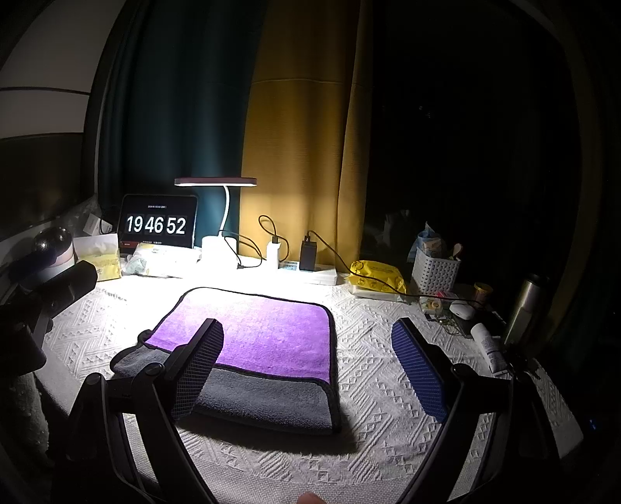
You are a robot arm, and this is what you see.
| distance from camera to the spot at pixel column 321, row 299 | 52.1 cm |
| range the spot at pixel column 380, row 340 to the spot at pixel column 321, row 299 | 17.0 cm |
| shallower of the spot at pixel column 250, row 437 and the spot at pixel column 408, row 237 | the spot at pixel column 250, row 437 |
